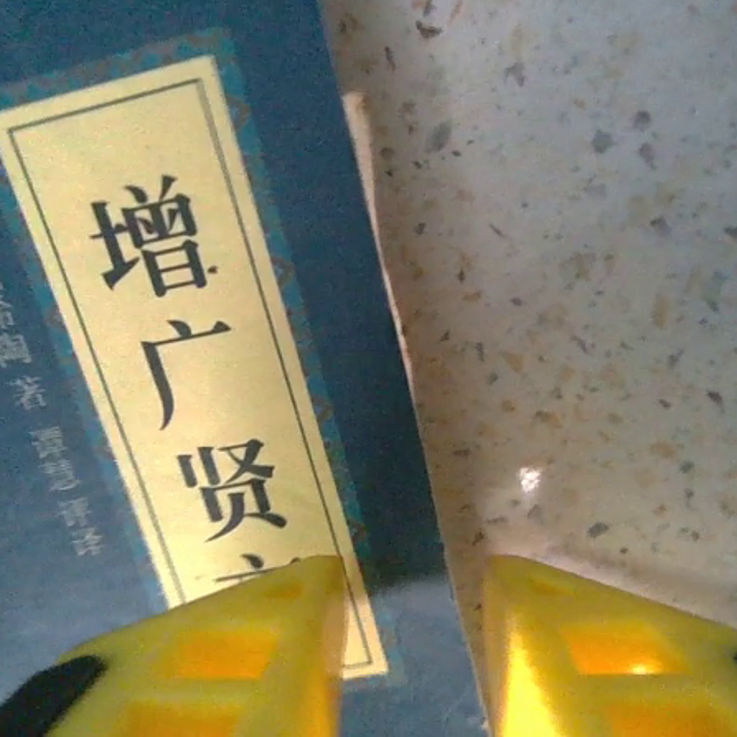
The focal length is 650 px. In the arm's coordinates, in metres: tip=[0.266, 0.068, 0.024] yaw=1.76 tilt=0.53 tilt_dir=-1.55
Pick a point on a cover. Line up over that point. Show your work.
Cover: at (124, 360)
Spot straight below the gripper: (414, 587)
Error right in the image ≈ -0.035 m
Error up in the image ≈ 0.034 m
Image right, in the arm's axes = (cos(yaw), sin(yaw)) = (cos(1.76), sin(1.76)) = (-0.188, 0.982)
Image up, in the arm's axes = (-sin(yaw), cos(yaw)) = (-0.982, -0.188)
Move = error right × image right + error up × image up = -0.035 × (-0.188, 0.982) + 0.034 × (-0.982, -0.188) = (-0.027, -0.041) m
Goal = tip + move = (0.266, 0.068) + (-0.027, -0.041) = (0.239, 0.027) m
Distance to move = √((-0.027)² + (-0.041)²) = 0.049 m
Lined up before moving (within 0.02 m)? 0.049 ≥ 0.02, so no
